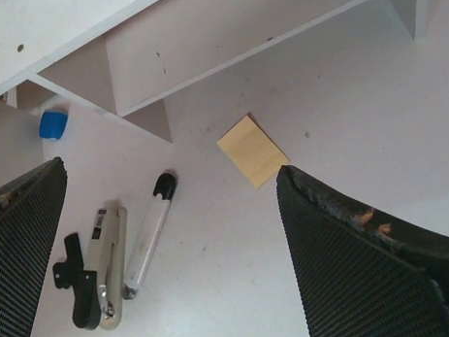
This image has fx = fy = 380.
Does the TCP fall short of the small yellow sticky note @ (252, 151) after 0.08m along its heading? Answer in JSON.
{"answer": true}
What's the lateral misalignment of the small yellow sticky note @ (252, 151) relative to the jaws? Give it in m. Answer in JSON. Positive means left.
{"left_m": -0.092}
